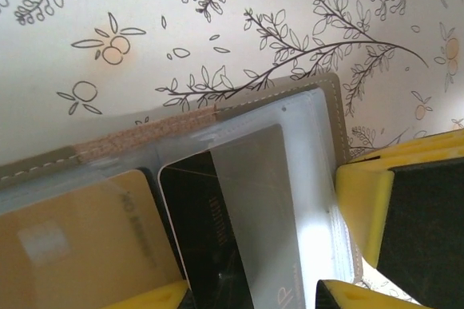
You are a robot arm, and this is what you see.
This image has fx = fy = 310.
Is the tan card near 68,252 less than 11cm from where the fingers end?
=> Yep
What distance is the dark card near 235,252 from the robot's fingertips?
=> Something like 15mm.
